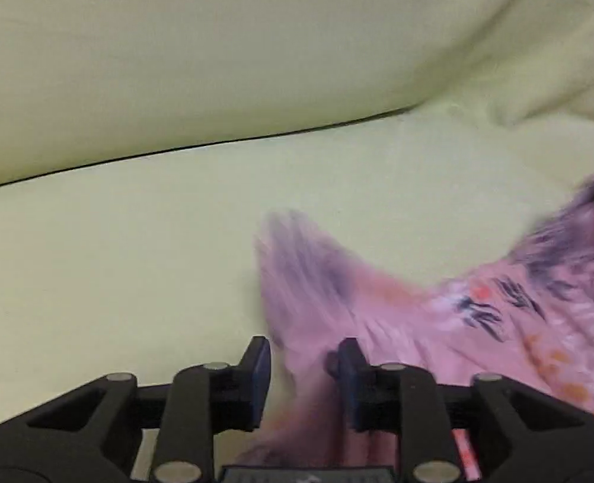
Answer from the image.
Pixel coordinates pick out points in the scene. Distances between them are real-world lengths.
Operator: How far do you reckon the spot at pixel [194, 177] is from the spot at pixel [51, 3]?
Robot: 18.8 centimeters.
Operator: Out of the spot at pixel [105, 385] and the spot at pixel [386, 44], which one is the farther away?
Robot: The spot at pixel [386, 44].
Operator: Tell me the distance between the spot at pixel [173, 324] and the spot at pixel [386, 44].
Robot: 35.0 centimeters.
